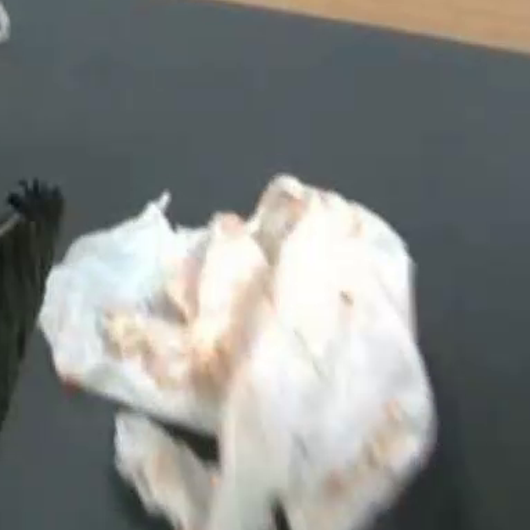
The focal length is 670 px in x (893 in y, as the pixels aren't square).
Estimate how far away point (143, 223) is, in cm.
16.6
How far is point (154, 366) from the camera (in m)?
0.14
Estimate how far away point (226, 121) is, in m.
0.21
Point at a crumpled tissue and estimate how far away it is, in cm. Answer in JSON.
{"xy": [253, 356], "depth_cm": 13.3}
